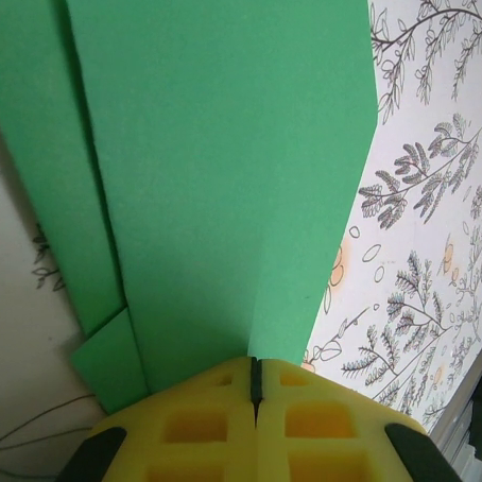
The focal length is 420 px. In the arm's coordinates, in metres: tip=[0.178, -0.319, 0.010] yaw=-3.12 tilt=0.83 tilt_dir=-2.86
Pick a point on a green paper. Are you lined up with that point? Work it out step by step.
Green paper: pixel (229, 83)
Spot straight below the gripper: (244, 373)
Gap right in the image ≈ -0.008 m
Gap up in the image ≈ 0.063 m
Image right, in the arm's axes = (cos(yaw), sin(yaw)) = (cos(-3.12), sin(-3.12)) = (-1.000, -0.022)
Image up, in the arm's axes = (-sin(yaw), cos(yaw)) = (0.022, -1.000)
Move = gap right × image right + gap up × image up = -0.008 × (-1.000, -0.022) + 0.063 × (0.022, -1.000) = (0.009, -0.063) m
Target = tip + move = (0.178, -0.319) + (0.009, -0.063) = (0.187, -0.382) m
Distance to move = √(0.009² + (-0.063)²) = 0.064 m
Lined up (within 0.02 m)? 0.064 ≥ 0.02, so no
